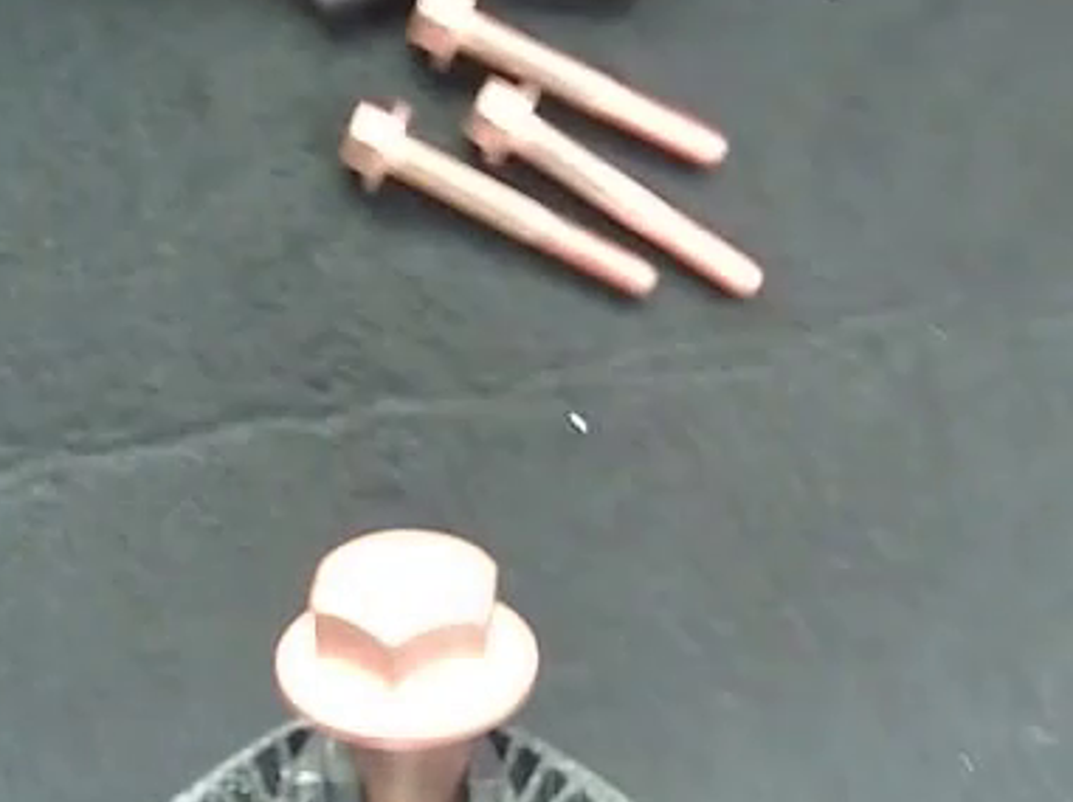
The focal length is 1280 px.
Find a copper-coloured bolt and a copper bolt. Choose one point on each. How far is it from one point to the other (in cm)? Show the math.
Copper-coloured bolt: pixel (505, 128), depth ~ 28.1 cm
Copper bolt: pixel (449, 26), depth ~ 27.4 cm
Offset across the image ~ 2.2 cm
Depth offset = 28.1 - 27.4 = 0.7 cm
Straight-line distance = sqrt(offset across the image**2 + depth offset**2) = sqrt(2.2**2 + 0.7**2) = 2.3 cm
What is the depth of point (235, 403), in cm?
29.5
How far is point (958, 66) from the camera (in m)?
0.32
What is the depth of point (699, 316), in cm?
31.0
